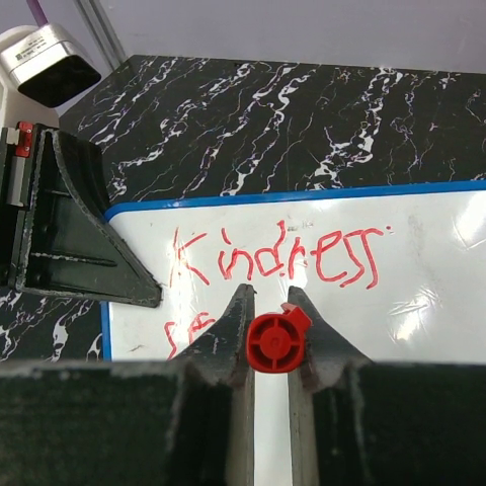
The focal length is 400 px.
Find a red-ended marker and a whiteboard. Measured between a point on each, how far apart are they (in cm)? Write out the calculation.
Red-ended marker: at (276, 334), depth ~ 9.3 cm
Whiteboard: at (479, 270), depth ~ 21.7 cm
Difference in the image plane ~ 11.1 cm
Depth difference = 21.7 - 9.3 = 12.4 cm
Straight-line distance = sqrt(difference in the image plane**2 + depth difference**2) = sqrt(11.1**2 + 12.4**2) = 16.6 cm
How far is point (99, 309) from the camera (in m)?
0.404
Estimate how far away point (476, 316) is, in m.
0.217
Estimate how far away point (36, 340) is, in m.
0.390
